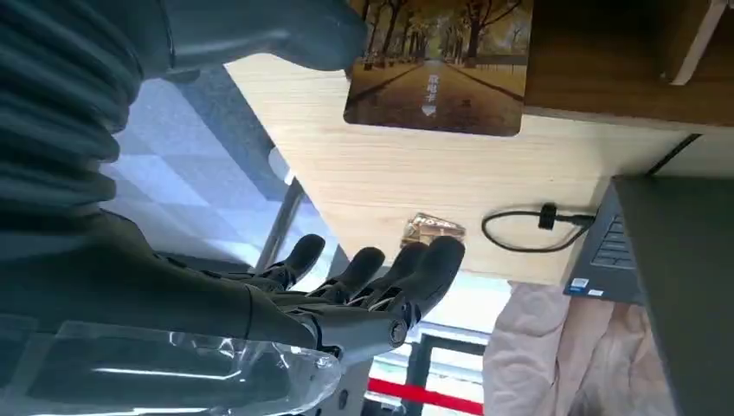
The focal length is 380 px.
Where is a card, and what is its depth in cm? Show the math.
Position in the image: (439, 67)
Endpoints: (356, 60), (525, 68)
Apparent size = √((525 - 356)² + (68 - 60)²) = 169 px
Actual size ≈ 5.5 cm
Depth = focal length · actual size / apparent size = 380 · 5.5 / 169 = 12.4 cm
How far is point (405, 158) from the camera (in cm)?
37.0
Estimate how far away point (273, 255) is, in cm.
145.4
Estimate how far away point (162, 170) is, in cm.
205.4
